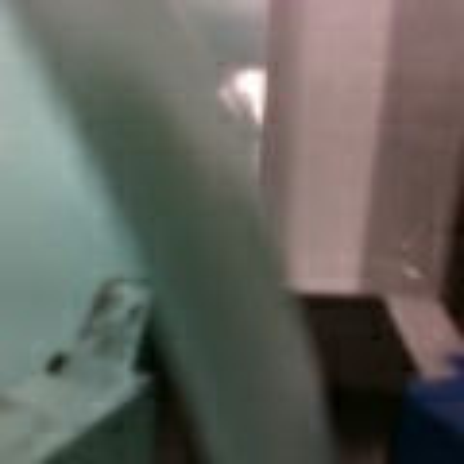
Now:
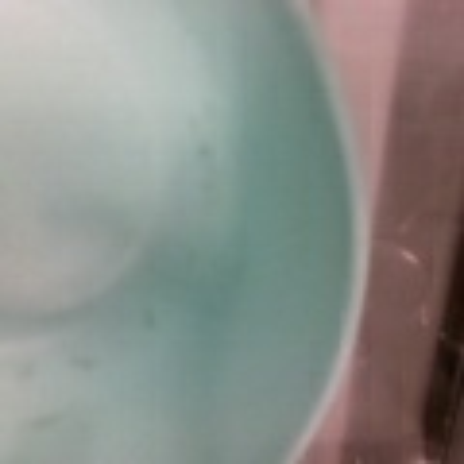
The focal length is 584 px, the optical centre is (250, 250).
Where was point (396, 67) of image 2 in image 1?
[384, 88]
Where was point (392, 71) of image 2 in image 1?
[380, 91]
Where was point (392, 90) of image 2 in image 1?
[380, 110]
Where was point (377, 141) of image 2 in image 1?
[366, 158]
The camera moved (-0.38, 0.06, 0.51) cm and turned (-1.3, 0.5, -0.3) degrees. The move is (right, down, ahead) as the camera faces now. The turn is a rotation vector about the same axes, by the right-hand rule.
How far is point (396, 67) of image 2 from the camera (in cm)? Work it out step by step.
Match in image 1: (384, 88)
Lens distortion: small
Without the rotation = (384, 88) rotated by (1.3, -0.5, 0.3) degrees = (380, 75)
Shift in x = 380 − 396 = -16 px
Pixels from centre = 380 − 250 = 130 px
Depth = (focal length × move right − pixels from centre × move ahead) / shift = (584 × (-0.38) − 130 × 0.51) / (-16) = (-221.92 − 66.3) / (-16) = -288.22 / (-16) = 18.0 cm
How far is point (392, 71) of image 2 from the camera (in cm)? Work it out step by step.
Match in image 1: (380, 91)
Lens distortion: small
Without the rotation = (380, 91) rotated by (1.3, -0.5, 0.3) degrees = (376, 78)
Shift in x = 376 − 392 = -16 px
Pixels from centre = 376 − 250 = 126 px
Depth = (focal length × move right − pixels from centre × move ahead) / shift = (584 × (-0.38) − 126 × 0.51) / (-16) = (-221.92 − 64.26) / (-16) = -286.18 / (-16) = 17.9 cm
